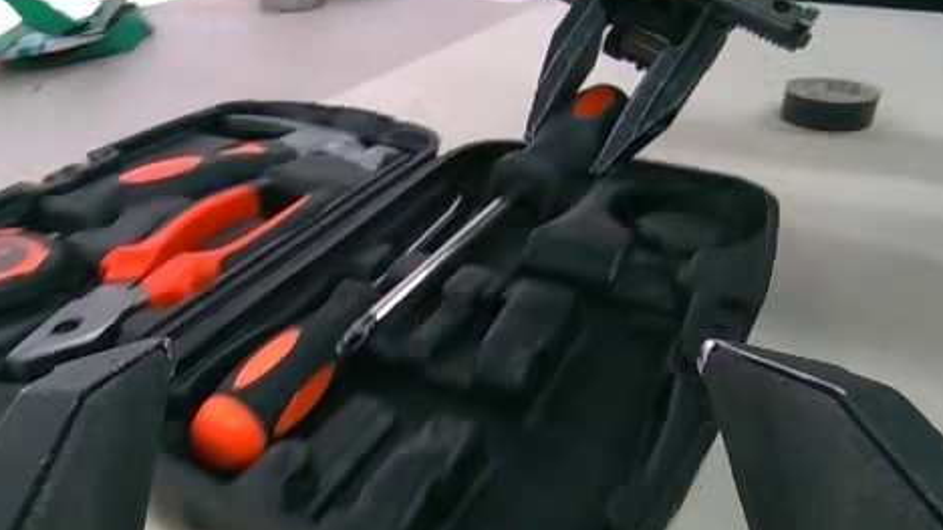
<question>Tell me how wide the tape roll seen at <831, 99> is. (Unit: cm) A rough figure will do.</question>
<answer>About 5 cm, judging by the image.</answer>
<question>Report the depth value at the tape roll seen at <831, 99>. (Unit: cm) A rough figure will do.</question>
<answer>The camera is 44 cm from the tape roll seen at <831, 99>.</answer>
